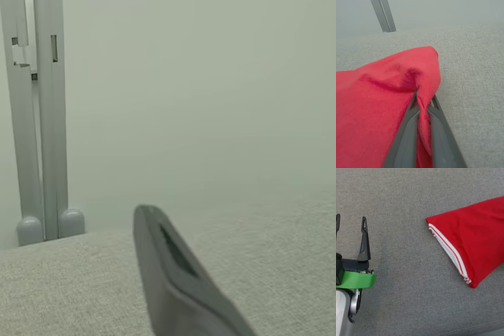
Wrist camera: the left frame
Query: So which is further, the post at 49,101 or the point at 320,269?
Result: post at 49,101
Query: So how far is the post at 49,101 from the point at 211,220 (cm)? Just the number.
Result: 30.4
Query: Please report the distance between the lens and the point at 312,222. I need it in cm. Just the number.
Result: 41.5
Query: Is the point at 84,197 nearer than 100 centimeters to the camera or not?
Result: yes
